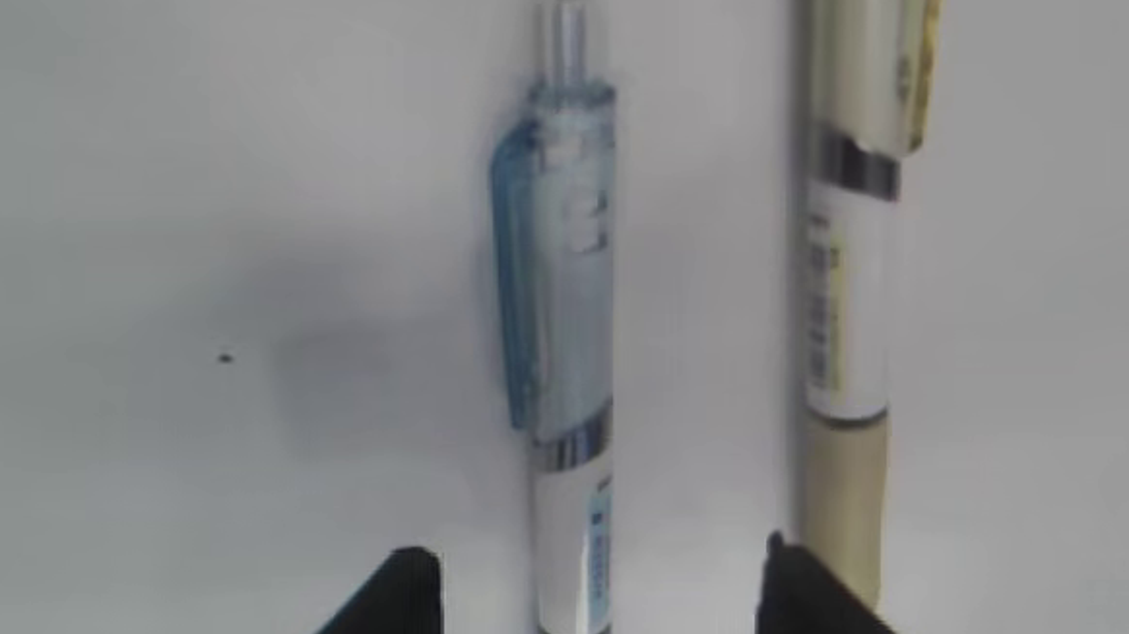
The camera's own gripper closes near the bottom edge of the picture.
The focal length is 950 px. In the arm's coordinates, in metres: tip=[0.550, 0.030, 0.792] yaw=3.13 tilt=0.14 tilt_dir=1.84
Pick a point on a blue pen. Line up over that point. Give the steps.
Blue pen: at (573, 516)
Going straight down, the gripper lands at: (593, 511)
Error right in the image: about -0.003 m
Error up in the image: about -0.001 m
Image right, in the arm's axes = (cos(yaw), sin(yaw)) = (cos(3.13), sin(3.13)) = (-1.000, 0.012)
Image up, in the arm's axes = (-sin(yaw), cos(yaw)) = (-0.012, -1.000)
Move = error right * image right + error up * image up = -0.003 * (-1.000, 0.012) + (-0.001) * (-0.012, -1.000) = (0.003, 0.001) m
Target = tip + move = (0.550, 0.030) + (0.003, 0.001) = (0.553, 0.031) m
Distance to move = sqrt(0.003^2 + 0.001^2) = 0.003 m
Already lined up (within 0.02 m)? 0.003 < 0.02, so yes
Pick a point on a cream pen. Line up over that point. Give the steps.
Cream pen: at (844, 320)
Going straight down, the gripper lands at: (593, 511)
Error right in the image: about 0.033 m
Error up in the image: about 0.031 m
Image right, in the arm's axes = (cos(yaw), sin(yaw)) = (cos(3.13), sin(3.13)) = (-1.000, 0.012)
Image up, in the arm's axes = (-sin(yaw), cos(yaw)) = (-0.012, -1.000)
Move = error right * image right + error up * image up = 0.033 * (-1.000, 0.012) + 0.031 * (-0.012, -1.000) = (-0.033, -0.031) m
Target = tip + move = (0.550, 0.030) + (-0.033, -0.031) = (0.517, -0.001) m
Distance to move = sqrt((-0.033)^2 + (-0.031)^2) = 0.045 m
Already lined up (within 0.02 m)? 0.045 >= 0.02, so no
